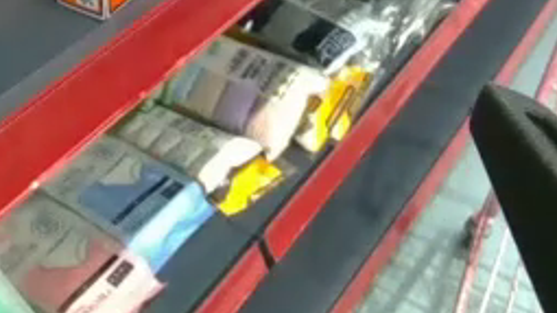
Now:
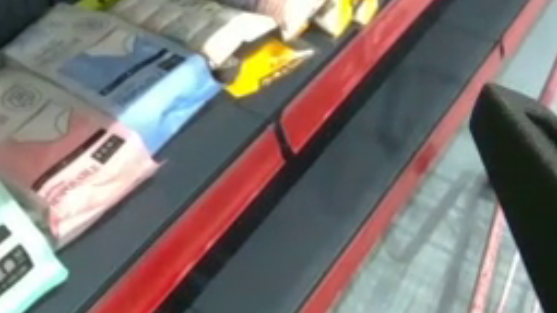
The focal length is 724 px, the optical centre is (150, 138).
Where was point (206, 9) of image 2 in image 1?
[201, 136]
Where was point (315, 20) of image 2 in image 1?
[296, 139]
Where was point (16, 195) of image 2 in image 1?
out of view
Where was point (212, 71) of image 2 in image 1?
[207, 195]
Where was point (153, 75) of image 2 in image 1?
[157, 203]
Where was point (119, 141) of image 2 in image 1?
[128, 266]
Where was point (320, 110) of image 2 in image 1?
[298, 221]
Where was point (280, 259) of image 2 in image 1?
out of view
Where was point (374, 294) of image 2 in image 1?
out of view
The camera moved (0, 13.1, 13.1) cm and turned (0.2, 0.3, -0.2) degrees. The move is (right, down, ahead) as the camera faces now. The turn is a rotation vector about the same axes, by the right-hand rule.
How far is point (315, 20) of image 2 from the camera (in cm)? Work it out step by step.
Same point in image 1: (296, 139)
Lens distortion: small
Without the rotation = (296, 139) rotated by (-0.2, -0.3, 0.2) degrees = (292, 142)
Shift in y = 142 - 20 = 122 px
Pixels from centre = 142 - 138 = 4 px
Depth = (focal length * move down - pixels from centre * move ahead) / shift = (724 * 13.1 - 4 * 13.1) / 122 = (9484.4 - 52.4) / 122 = 9432 / 122 = 77.3 cm
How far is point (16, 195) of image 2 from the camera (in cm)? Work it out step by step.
Same point in image 1: out of view, so can't triangulate
Estimated depth ≈ 57.2 cm
